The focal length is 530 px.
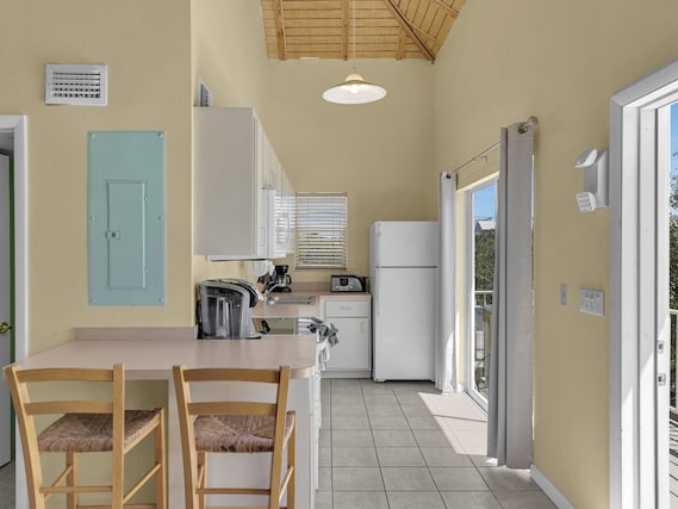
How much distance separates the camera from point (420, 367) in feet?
17.5

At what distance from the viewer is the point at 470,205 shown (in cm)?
499

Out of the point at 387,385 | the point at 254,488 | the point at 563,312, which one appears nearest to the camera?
the point at 254,488

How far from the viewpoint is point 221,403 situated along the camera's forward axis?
180 cm

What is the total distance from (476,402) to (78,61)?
398 centimetres

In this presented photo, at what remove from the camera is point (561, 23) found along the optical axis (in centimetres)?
275

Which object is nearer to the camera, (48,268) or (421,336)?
(48,268)

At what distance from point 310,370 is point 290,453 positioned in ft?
1.33

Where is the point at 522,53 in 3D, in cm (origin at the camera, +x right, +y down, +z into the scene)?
(114, -125, 331)

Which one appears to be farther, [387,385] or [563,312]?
[387,385]

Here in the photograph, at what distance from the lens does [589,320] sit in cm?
250

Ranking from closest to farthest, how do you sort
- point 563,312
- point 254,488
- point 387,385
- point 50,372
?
1. point 50,372
2. point 254,488
3. point 563,312
4. point 387,385

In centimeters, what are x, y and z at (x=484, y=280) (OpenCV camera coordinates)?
(126, 23, 463)

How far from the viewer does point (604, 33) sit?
2.33 m

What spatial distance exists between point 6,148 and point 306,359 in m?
2.29

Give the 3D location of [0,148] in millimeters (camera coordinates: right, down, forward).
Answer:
(-1992, -624, 3063)

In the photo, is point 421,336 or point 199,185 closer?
point 199,185

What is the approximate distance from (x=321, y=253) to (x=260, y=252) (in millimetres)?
3203

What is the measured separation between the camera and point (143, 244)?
2.54m

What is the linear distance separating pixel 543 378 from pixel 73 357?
2.44m

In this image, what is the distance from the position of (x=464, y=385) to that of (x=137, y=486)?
3.73m

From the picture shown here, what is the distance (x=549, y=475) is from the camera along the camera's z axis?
9.53 feet

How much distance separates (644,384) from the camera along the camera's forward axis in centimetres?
221
